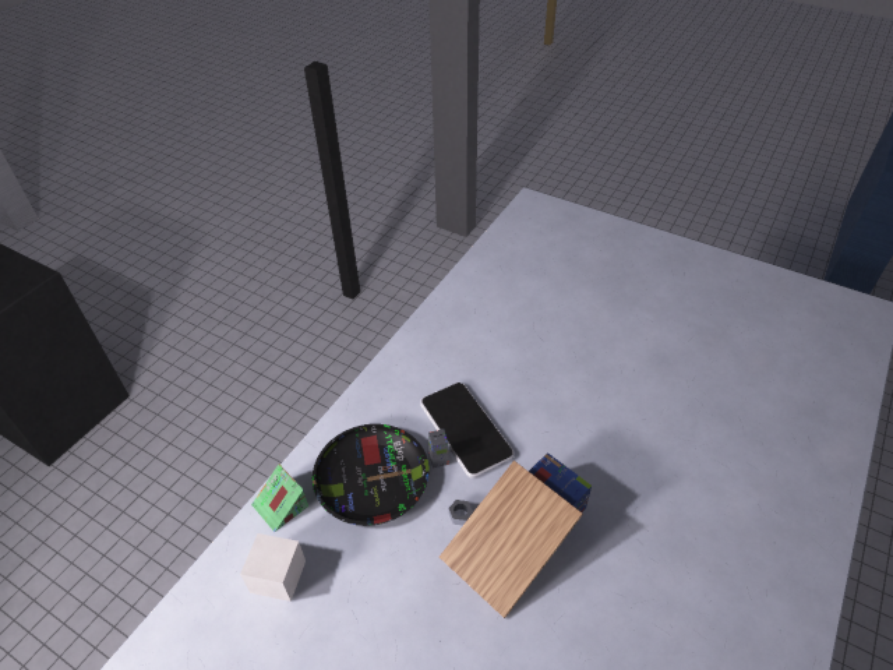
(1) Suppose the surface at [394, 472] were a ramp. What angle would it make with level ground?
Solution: ~0 deg
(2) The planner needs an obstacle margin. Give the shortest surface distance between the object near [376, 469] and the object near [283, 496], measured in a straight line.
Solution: ~1.2 cm
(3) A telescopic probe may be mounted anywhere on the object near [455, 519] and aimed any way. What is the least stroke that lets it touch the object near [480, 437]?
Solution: ~4.0 cm
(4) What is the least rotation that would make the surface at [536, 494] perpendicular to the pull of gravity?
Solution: ~25 deg
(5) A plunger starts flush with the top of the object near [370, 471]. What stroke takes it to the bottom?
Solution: ~1.7 cm
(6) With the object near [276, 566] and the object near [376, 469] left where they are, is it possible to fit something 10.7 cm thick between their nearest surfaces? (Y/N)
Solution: N
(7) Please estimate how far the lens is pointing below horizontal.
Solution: ~46 deg
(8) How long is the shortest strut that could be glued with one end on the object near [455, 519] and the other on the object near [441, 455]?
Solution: ~5.8 cm
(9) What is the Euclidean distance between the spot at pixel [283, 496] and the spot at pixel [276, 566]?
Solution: ~10.2 cm
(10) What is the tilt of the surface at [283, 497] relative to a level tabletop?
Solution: ~38 deg
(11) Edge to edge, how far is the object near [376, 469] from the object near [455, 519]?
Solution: ~3.6 cm
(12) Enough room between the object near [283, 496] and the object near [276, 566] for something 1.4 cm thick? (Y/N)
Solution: Y
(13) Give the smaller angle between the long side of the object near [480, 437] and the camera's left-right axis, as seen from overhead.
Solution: ~61 deg
